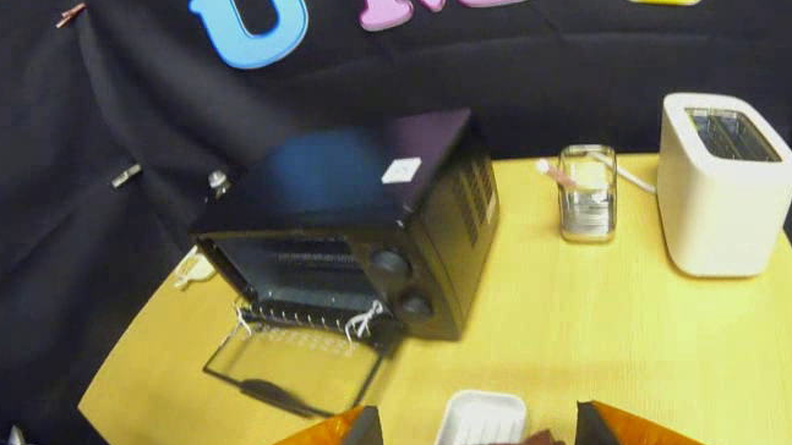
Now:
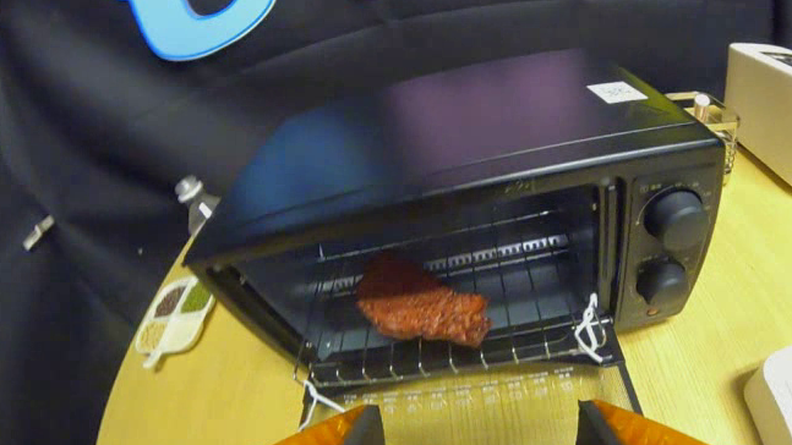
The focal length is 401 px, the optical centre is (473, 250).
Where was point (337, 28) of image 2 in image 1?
[355, 54]
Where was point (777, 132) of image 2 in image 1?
[674, 200]
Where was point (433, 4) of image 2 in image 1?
[428, 39]
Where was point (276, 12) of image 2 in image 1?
[307, 40]
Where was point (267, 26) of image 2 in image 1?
[302, 50]
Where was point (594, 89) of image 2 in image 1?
[393, 165]
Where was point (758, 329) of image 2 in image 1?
[515, 375]
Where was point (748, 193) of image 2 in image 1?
[626, 257]
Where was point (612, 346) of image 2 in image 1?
[383, 339]
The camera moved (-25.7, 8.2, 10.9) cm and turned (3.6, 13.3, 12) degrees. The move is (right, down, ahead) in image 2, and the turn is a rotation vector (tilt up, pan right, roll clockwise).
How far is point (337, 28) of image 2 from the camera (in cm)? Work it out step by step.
Same point in image 1: (355, 54)
Lens distortion: too large to triangulate
Depth ≈ 53.5 cm
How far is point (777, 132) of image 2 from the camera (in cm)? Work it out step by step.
Same point in image 1: (674, 200)
Lens distortion: too large to triangulate
Depth ≈ 36.9 cm
